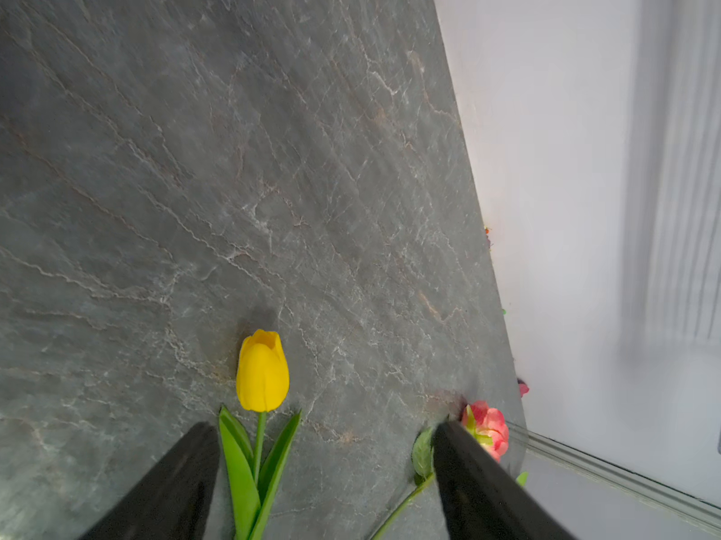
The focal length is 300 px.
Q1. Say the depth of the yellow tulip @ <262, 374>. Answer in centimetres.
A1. About 18 cm.

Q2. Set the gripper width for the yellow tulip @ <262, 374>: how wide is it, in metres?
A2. I'd put it at 0.03 m.

